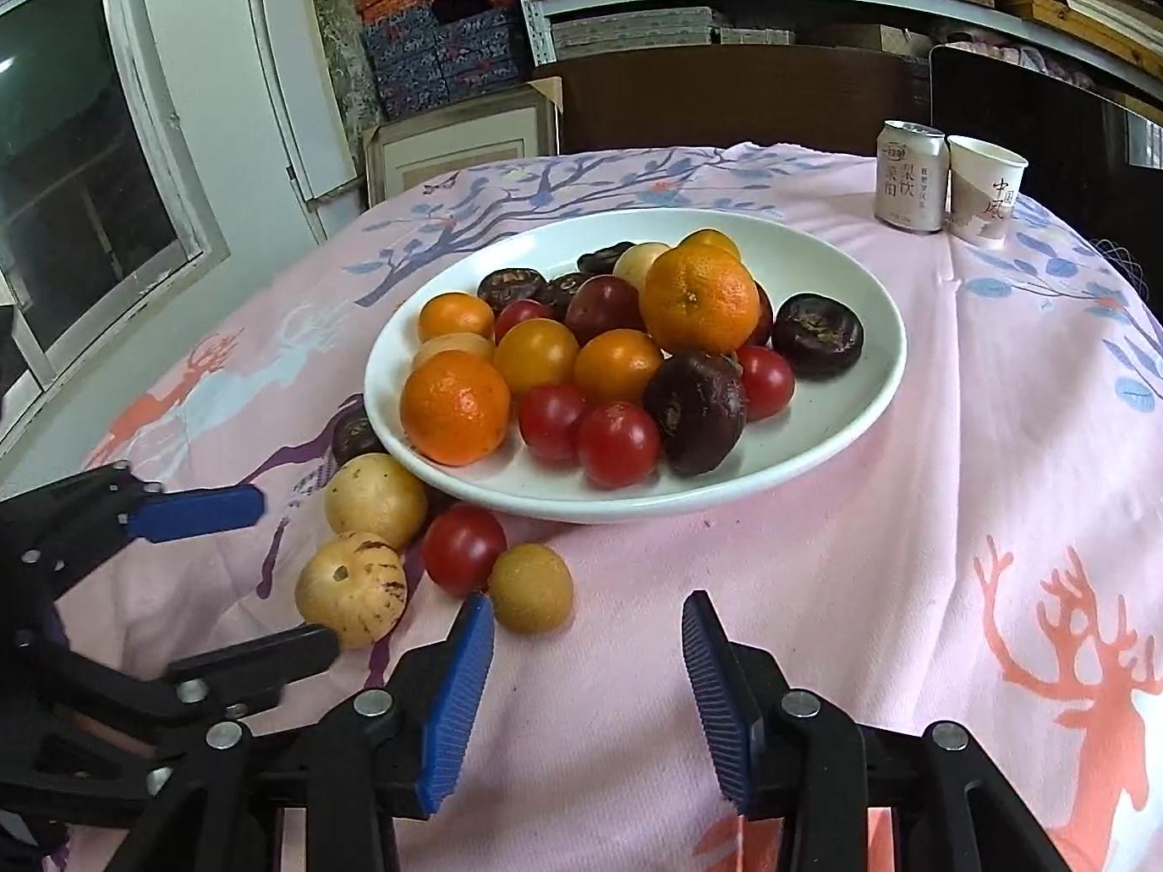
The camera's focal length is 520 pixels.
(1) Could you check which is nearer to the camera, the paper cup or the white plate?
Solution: the white plate
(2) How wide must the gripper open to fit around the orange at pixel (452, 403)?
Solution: 4.2 centimetres
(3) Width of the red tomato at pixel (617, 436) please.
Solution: 2.8 centimetres
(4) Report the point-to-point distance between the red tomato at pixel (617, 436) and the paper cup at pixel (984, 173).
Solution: 37.8 centimetres
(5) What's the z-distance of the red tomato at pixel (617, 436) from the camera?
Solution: 17.4 centimetres
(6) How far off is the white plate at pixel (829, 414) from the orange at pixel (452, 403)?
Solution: 14.7 centimetres
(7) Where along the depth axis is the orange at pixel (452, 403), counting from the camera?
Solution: 18.4 centimetres
